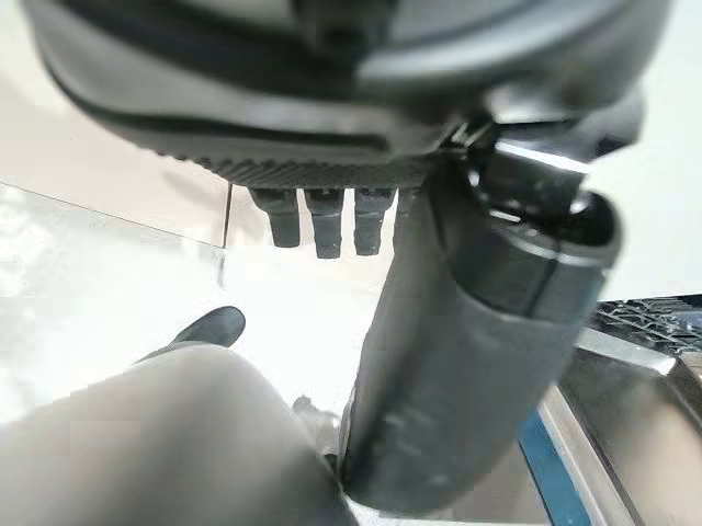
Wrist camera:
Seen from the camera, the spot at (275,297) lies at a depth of 63 cm.
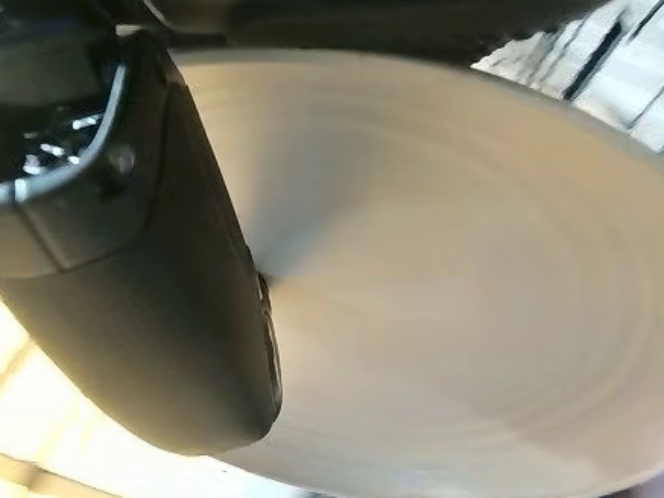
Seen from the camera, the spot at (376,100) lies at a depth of 9 cm.
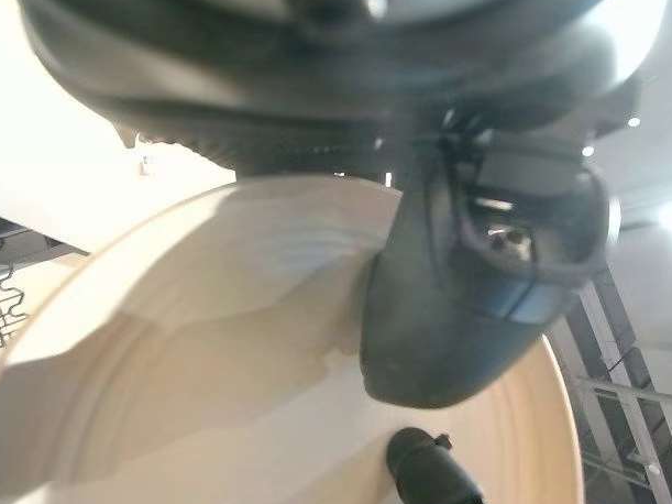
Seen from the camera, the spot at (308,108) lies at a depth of 6 cm.
